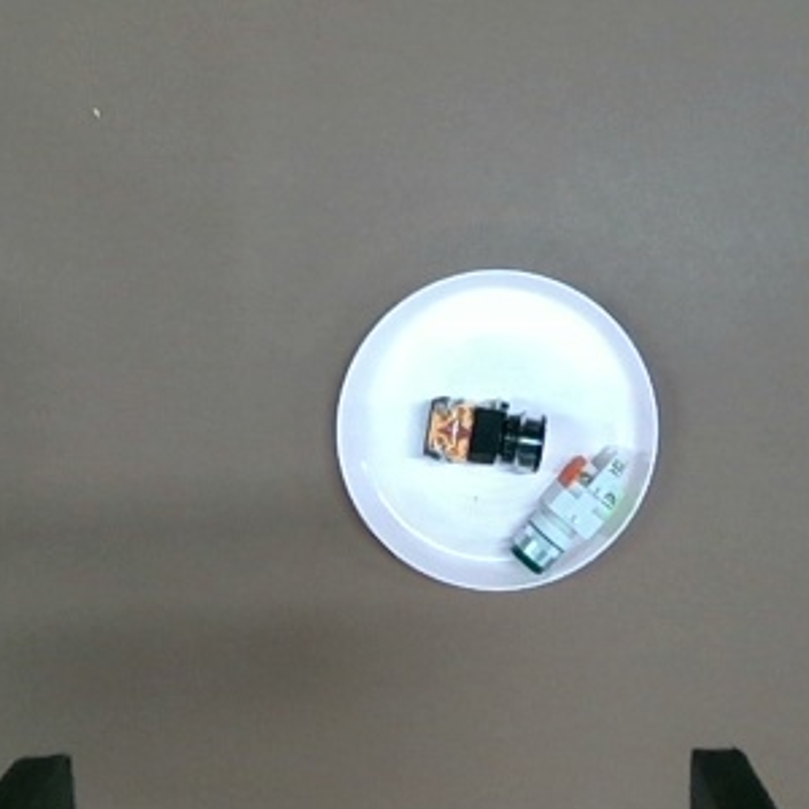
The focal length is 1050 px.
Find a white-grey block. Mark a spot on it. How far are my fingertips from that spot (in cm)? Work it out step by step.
Where the fingertips would meet: at (382, 772), depth ≈ 16.4 cm
White-grey block: at (573, 516), depth ≈ 58.3 cm
Ahead = object depth - fingertip depth = 58.3 - 16.4 = 41.9 cm
Right of the fingertips ≈ 7.9 cm
Down from the fingertips ≈ 0.9 cm
Total distance = sqrt(ahead^2 + right^2 + down^2) = sqrt(41.9^2 + 7.9^2 + 0.9^2) = 42.6 cm
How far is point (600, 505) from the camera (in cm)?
58.2
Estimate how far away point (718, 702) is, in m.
0.625
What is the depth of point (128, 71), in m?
0.606
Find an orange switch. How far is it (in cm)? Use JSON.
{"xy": [478, 432], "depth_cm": 58.8}
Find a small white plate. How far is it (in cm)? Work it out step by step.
Location: (500, 322)
Edge pixels: (335, 431), (656, 431)
Size in pixels = 656 - 335 = 321 px
Physical size ≈ 18.6 cm
Distance from the camera = focal length * physical size / size in pixels = 1050 * 18.6 / 321 = 60.8 cm
